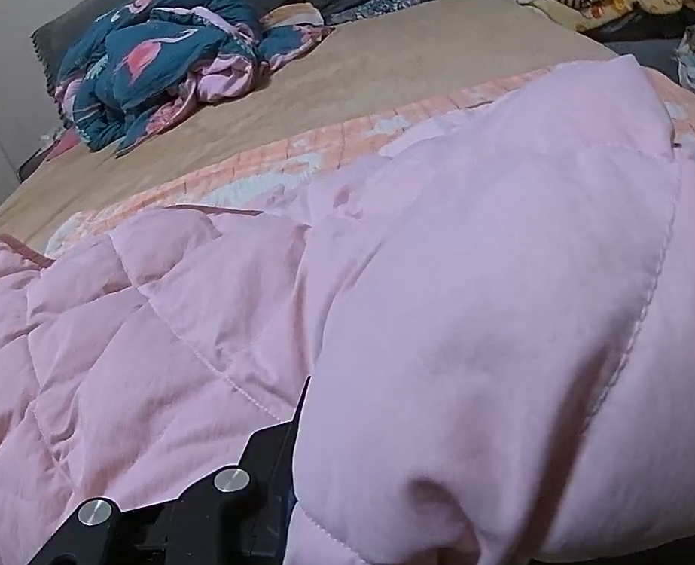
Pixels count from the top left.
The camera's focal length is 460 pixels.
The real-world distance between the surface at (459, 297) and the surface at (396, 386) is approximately 14 millimetres.
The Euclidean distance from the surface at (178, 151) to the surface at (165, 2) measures 796 millimetres.
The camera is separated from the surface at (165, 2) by 1242 millimetres.
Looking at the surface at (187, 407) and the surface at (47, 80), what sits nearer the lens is the surface at (187, 407).
